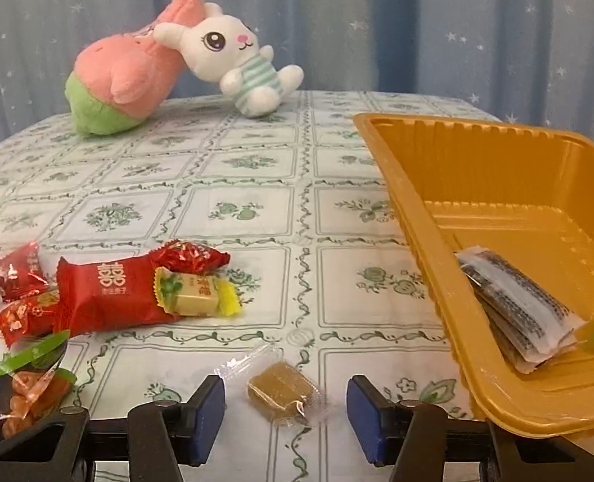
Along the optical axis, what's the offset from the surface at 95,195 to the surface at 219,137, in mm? Approximately 108 mm
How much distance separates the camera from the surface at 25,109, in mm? Approximately 1007 mm
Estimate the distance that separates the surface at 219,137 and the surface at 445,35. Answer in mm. Approximately 502 mm
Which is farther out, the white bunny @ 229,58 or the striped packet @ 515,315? The white bunny
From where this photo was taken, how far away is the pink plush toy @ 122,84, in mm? Approximately 426 mm
